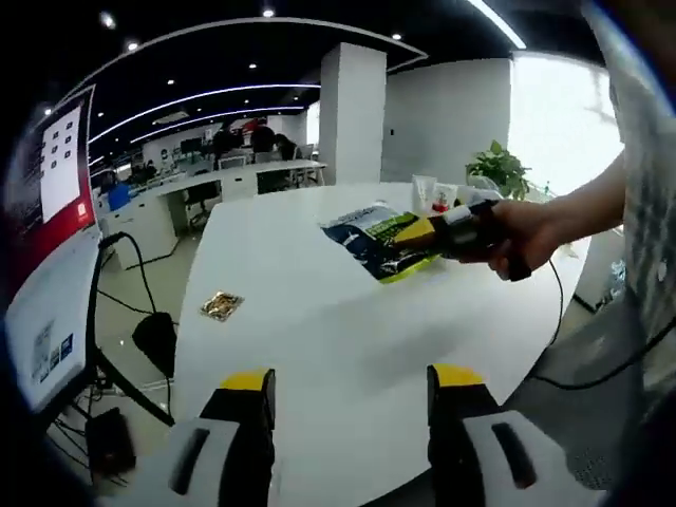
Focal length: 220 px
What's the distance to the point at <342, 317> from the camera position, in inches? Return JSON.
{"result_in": 12.9}
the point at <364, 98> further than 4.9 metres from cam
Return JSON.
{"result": false}
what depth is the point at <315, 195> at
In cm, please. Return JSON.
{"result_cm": 96.0}
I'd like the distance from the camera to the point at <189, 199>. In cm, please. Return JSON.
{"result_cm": 246.7}
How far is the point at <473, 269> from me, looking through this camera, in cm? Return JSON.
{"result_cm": 44.5}
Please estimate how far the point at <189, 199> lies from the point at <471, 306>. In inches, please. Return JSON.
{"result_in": 134.4}
